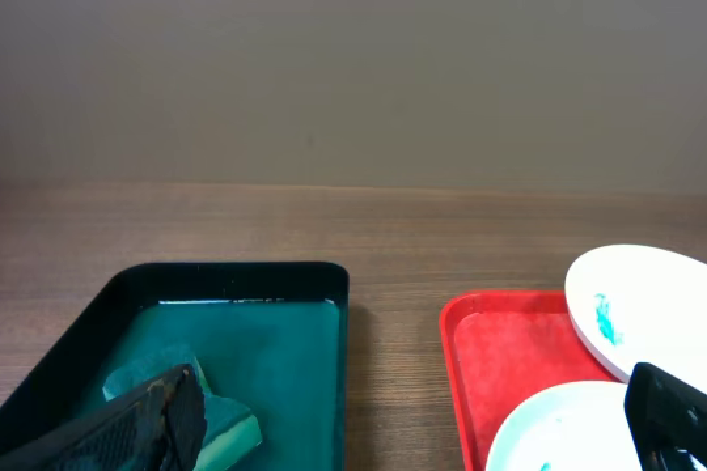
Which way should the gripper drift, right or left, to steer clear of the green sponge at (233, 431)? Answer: right
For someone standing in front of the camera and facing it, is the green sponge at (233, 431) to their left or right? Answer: right
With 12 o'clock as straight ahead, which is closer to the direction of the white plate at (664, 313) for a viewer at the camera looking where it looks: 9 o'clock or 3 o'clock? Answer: 3 o'clock
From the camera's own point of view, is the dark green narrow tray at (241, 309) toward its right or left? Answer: left
